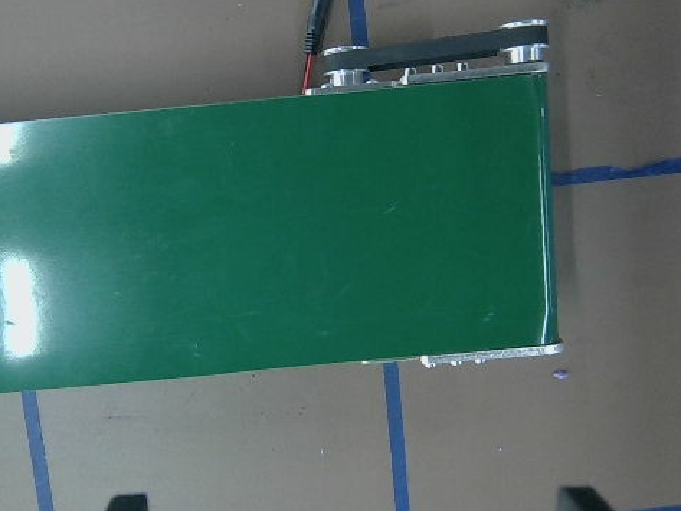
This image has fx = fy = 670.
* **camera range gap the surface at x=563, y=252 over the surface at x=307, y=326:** 7.9 centimeters.
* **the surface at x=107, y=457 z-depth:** 44.7 centimeters.
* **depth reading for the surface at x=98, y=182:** 35.8 centimeters.
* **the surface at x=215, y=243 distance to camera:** 36.5 centimeters.
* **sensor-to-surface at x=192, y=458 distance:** 45.2 centimeters.
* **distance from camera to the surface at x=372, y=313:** 37.3 centimeters.
